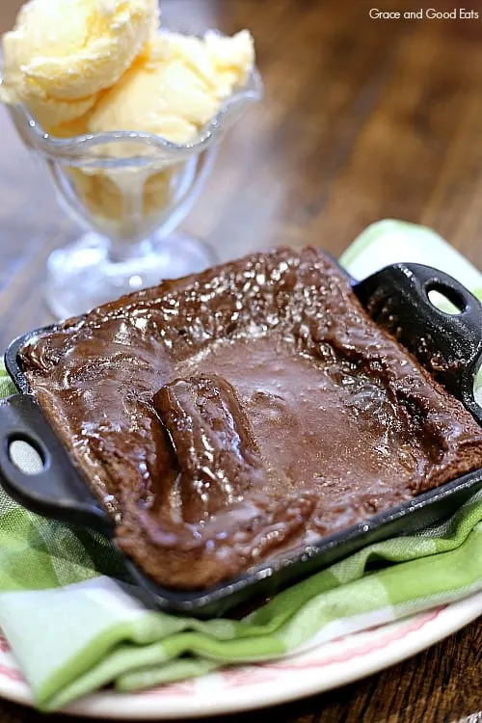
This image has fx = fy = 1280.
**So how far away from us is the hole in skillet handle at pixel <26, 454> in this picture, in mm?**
376 mm.

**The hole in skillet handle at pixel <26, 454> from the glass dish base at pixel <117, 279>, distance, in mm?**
129 mm.

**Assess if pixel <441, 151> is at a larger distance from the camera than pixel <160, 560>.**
Yes.

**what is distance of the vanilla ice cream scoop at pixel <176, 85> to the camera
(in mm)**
434 mm.

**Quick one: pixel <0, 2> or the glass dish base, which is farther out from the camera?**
Pixel <0, 2>.

